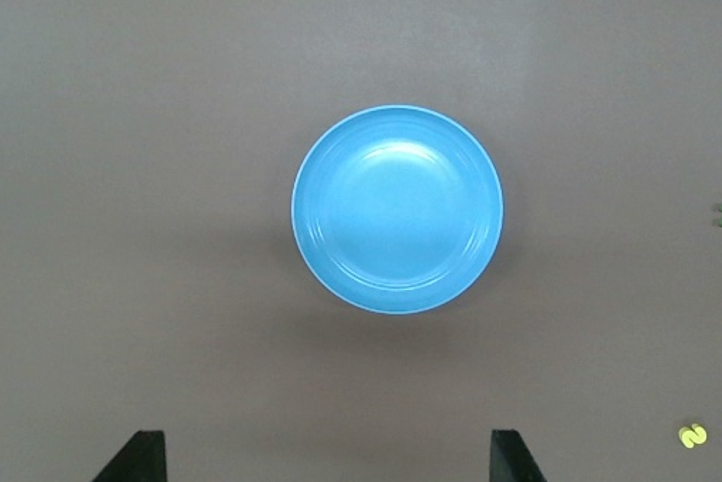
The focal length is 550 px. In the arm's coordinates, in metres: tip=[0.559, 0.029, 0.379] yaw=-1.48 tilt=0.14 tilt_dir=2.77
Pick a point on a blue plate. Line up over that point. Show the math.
Blue plate: at (398, 208)
Going straight down, the gripper lands at: (377, 214)
Offset right in the image ≈ 0.021 m
Offset up in the image ≈ 0.006 m
Image right, in the arm's axes = (cos(yaw), sin(yaw)) = (cos(-1.48), sin(-1.48)) = (0.091, -0.996)
Image up, in the arm's axes = (-sin(yaw), cos(yaw)) = (0.996, 0.091)
Move = offset right × image right + offset up × image up = 0.021 × (0.091, -0.996) + 0.006 × (0.996, 0.091) = (0.008, -0.020) m
Goal = tip + move = (0.559, 0.029) + (0.008, -0.020) = (0.567, 0.009) m
Length of the move = √(0.008² + (-0.020)²) = 0.022 m
Already lined up (within 0.02 m)? 0.022 ≥ 0.02, so no
